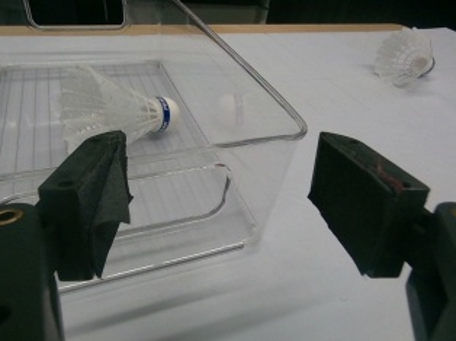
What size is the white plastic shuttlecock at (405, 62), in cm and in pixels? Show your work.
Actual span: about 6.3 cm
Opposite edges: (390, 35), (416, 79)
Span in pixels = sqrt((416 - 390)^2 + (79 - 35)^2) = 51 px
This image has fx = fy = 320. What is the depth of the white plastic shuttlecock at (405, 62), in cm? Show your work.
Distance = focal length * actual span / span in pixels = 320 * 6.3 / 51 = 39.5 cm
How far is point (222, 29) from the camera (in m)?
0.518
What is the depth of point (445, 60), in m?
0.474
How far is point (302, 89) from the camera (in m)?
0.344
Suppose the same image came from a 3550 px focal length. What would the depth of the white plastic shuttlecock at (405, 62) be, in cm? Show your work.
Distance = focal length * actual span / span in pixels = 3550 * 6.3 / 51 = 438.5 cm
